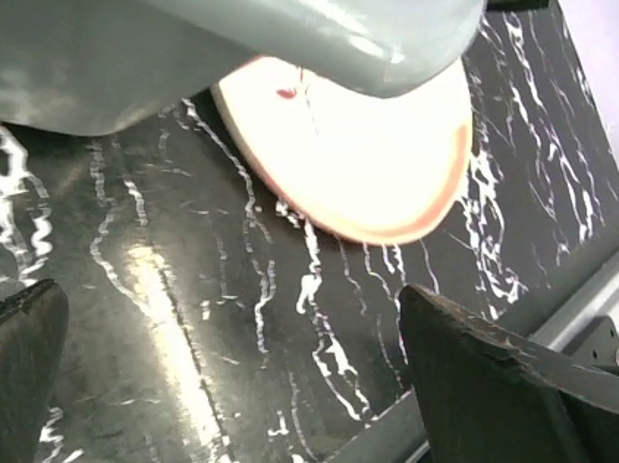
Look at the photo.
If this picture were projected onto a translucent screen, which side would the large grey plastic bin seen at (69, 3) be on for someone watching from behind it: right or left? right
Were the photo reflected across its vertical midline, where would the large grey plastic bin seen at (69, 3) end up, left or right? right
